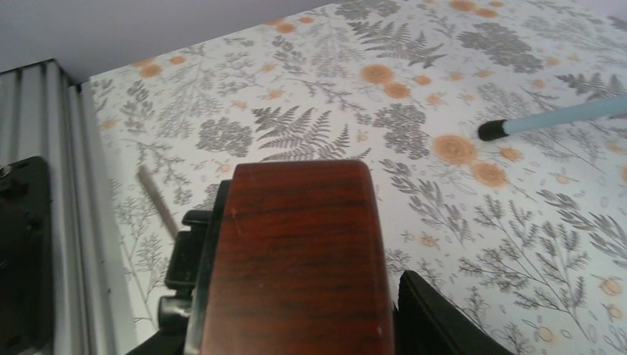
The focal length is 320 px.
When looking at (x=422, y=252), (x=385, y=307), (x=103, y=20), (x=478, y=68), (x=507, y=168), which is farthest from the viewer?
(x=103, y=20)

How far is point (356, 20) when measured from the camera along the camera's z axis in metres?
0.488

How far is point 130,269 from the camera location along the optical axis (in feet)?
0.836

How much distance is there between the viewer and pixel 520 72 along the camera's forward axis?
39.1cm

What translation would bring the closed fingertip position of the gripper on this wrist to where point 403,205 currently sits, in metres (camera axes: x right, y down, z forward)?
(0.077, -0.012, 0.186)

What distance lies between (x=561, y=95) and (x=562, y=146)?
0.295ft

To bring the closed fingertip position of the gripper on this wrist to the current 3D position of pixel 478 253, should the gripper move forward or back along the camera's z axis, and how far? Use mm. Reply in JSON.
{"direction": "forward", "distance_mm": 156}

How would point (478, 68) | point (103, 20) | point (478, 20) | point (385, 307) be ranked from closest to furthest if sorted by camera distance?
point (385, 307), point (478, 68), point (103, 20), point (478, 20)

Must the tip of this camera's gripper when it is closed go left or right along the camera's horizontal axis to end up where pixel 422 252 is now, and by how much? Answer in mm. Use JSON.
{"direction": "right", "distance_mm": 84}

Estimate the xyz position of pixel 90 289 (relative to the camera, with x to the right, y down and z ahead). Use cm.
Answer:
(-18.0, 8.7, 25.1)

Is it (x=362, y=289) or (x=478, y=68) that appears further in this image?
(x=478, y=68)

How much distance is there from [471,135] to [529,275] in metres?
0.149

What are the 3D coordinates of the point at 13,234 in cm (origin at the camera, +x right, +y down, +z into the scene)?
(-23.6, 4.3, 24.6)

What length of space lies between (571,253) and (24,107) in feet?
1.949

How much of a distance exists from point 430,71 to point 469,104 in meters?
0.073

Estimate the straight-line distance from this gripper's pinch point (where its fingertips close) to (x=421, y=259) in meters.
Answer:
0.177

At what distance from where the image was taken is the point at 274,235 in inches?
2.73

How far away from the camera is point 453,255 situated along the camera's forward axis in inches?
9.87

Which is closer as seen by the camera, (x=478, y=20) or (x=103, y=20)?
(x=103, y=20)

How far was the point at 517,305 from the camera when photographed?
0.739 feet

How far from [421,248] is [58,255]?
300 mm

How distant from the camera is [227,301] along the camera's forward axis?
0.062 meters

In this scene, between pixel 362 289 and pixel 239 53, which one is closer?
pixel 362 289

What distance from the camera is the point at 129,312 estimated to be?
0.235 metres

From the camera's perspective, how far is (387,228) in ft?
0.879

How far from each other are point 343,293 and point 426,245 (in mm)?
214

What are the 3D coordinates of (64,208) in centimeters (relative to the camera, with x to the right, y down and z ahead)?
(-23.2, 2.6, 29.1)
